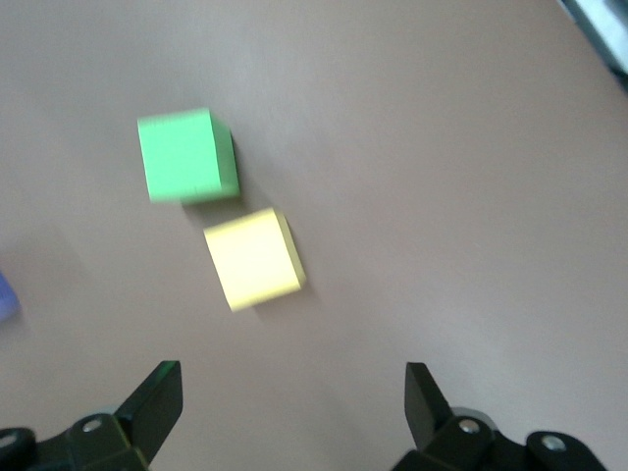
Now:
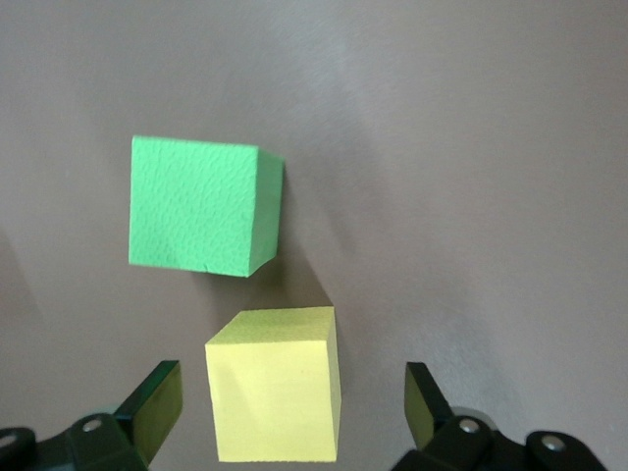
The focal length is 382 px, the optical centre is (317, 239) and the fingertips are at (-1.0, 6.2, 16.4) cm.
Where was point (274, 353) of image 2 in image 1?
[246, 225]
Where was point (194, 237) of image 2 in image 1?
[186, 172]
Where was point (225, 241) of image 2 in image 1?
[203, 171]
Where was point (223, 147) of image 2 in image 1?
[190, 119]
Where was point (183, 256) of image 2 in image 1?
[182, 184]
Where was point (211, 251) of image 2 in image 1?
[197, 178]
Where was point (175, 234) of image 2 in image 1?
[174, 173]
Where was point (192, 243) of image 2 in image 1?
[186, 176]
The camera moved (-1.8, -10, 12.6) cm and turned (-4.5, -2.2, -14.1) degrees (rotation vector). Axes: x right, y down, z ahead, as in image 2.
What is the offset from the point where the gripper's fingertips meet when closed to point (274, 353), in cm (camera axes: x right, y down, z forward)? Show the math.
Match in image 1: (246, 225)
Lens distortion: small
Without the rotation = (246, 225) rotated by (4.5, 2.2, 14.1) degrees = (270, 180)
Parallax in y = 180 - 353 = -173 px
Pixels from centre = 180 - 239 = -59 px
Depth = (focal length × move down - pixels from centre × move ahead) / parallax = (382 × (-10) - (-59) × 12.6) / (-173) = (-3820 - (-743.4)) / (-173) = -3076.6 / (-173) = 17.8 cm
Right of the camera = (x - centre x) × depth / focal length = (274 - 317) × 17.8 / 382 = -2.0 cm
Down from the camera = (y - centre y) × depth / focal length = (353 - 239) × 17.8 / 382 = 5.3 cm
From the fingertips = (right, down, depth) - fingertips = (-2.0, 5.3, 17.8) - (-1.0, 6.2, 16.4) = (-1.0, -0.9, 1.4) cm
Between the fingers? maybe
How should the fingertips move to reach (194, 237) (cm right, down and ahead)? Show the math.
Match in image 1: (186, 172)
Lens distortion: small
Without the rotation = (186, 172) rotated by (4.5, 2.2, 14.1) degrees = (224, 113)
Parallax in y = 113 - 237 = -124 px
Pixels from centre = 113 - 239 = -126 px
Depth = (focal length × move down - pixels from centre × move ahead) / parallax = (382 × (-10) - (-126) × 12.6) / (-124) = (-3820 - (-1587.6)) / (-124) = -2232.4 / (-124) = 18.0 cm
Right of the camera = (x - centre x) × depth / focal length = (194 - 317) × 18.0 / 382 = -5.8 cm
Down from the camera = (y - centre y) × depth / focal length = (237 - 239) × 18.0 / 382 = -0.1 cm
From the fingertips = (right, down, depth) - fingertips = (-5.8, -0.1, 18.0) - (-1.0, 6.2, 16.4) = (-4.8, -6.3, 1.6) cm
Between the fingers? no
